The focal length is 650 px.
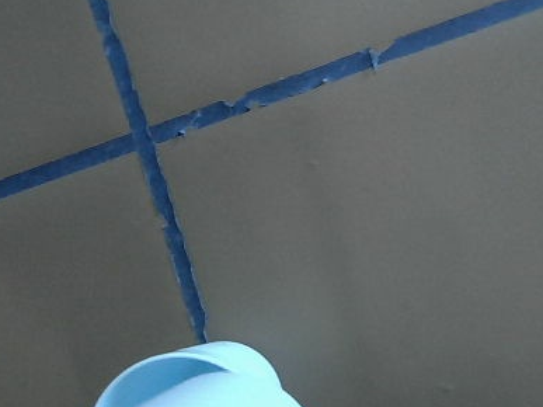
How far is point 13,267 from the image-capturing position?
0.343 metres

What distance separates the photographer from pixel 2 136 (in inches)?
13.62

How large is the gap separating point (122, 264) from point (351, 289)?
0.117m

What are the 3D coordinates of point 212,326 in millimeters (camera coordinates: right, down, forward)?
(-30, 62, 327)

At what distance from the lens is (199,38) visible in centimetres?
33.2

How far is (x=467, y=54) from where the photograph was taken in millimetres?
312

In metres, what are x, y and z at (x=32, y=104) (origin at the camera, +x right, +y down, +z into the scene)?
(-0.126, -0.052, 0.344)

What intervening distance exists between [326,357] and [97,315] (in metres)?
0.119

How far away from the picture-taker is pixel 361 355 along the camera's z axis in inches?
12.46

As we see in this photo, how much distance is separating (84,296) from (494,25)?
9.67 inches

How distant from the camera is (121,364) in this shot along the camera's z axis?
1.098ft

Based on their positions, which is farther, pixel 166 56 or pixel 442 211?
pixel 166 56

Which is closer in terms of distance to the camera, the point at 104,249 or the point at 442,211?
the point at 442,211

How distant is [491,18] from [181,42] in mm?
154

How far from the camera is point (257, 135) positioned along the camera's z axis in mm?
326

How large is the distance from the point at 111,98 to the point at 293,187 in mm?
106

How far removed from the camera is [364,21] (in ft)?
1.049

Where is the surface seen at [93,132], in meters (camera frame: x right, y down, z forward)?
(-0.093, -0.037, 0.339)

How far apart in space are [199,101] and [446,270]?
148 millimetres

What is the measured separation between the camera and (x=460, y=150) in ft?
1.023
